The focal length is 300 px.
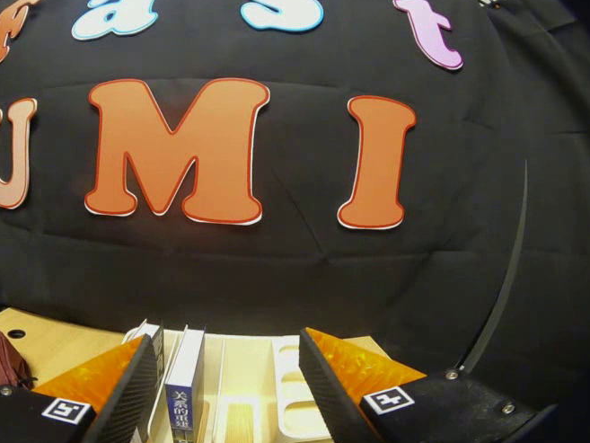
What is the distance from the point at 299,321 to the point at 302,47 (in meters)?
0.704

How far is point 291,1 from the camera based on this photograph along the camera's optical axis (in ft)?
1.631

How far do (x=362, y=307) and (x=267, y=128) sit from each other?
1.741ft

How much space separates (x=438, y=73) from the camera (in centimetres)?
59.8

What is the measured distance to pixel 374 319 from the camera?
73.6 cm

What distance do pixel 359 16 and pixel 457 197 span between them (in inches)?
21.83

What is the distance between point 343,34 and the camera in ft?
1.735

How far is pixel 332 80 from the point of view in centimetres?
53.5

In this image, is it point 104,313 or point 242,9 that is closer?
point 242,9

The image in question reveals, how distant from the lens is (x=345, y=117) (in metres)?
0.550

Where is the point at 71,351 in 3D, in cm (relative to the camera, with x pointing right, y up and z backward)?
(-48.4, -36.1, -45.7)

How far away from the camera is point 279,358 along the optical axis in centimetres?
41.7

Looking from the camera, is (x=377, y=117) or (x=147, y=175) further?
(x=377, y=117)

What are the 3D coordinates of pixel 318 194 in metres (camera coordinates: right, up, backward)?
(0.047, 0.059, -0.569)

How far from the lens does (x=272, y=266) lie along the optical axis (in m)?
0.596

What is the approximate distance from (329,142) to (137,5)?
0.588 metres

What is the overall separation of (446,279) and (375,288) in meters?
0.243

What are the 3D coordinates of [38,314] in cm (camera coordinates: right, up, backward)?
(-68.8, -32.2, -53.4)

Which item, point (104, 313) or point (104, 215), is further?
point (104, 313)

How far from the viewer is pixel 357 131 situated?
56.1 centimetres

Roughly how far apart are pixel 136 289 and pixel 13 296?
1.390ft
